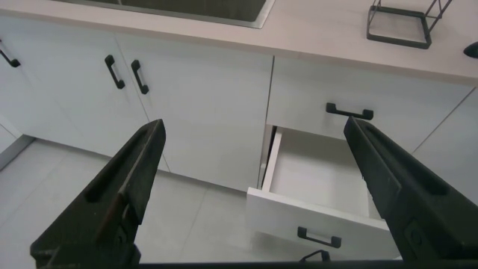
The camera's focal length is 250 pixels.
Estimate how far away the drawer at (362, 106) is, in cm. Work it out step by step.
Real span ≈ 38.1 cm
Opposite edges: (270, 93), (443, 119)
Span in the image = sqrt((443 - 270)^2 + (119 - 93)^2) = 175 px
Distance = focal length * real span / span in the image = 250 * 38.1 / 175 = 54.4 cm
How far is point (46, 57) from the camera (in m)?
0.727
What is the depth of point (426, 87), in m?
0.483
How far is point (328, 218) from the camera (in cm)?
53.9
